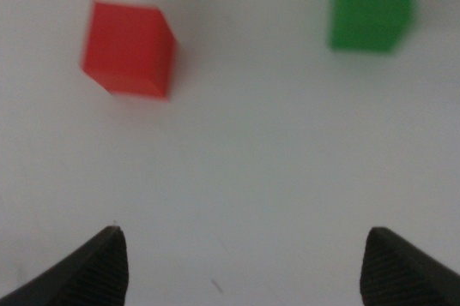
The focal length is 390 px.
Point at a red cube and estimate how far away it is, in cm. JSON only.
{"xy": [131, 43], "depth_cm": 26.9}
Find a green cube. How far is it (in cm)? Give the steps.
Position in the image: (372, 21)
Opposite edges: (331, 26), (409, 26)
Size in pixels = 409 - 331 = 78 px
True size ≈ 5.3 cm
Distance from the camera = focal length · true size / size in pixels = 390 · 5.3 / 78 = 26.5 cm
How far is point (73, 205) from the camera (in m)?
0.311
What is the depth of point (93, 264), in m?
0.094
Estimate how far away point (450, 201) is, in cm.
29.1
